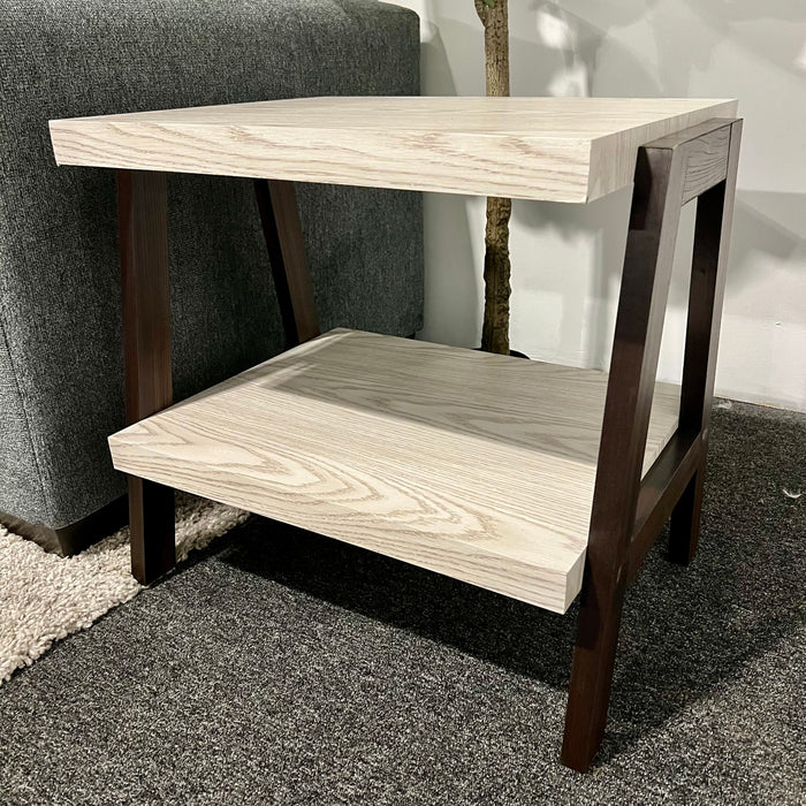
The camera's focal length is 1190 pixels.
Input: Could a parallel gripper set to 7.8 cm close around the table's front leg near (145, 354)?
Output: Yes.
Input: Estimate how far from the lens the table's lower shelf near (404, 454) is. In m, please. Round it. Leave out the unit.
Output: 1.14
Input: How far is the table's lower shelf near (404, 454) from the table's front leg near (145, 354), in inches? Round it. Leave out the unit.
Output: 12
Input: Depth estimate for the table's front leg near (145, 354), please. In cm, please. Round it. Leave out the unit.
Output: 122
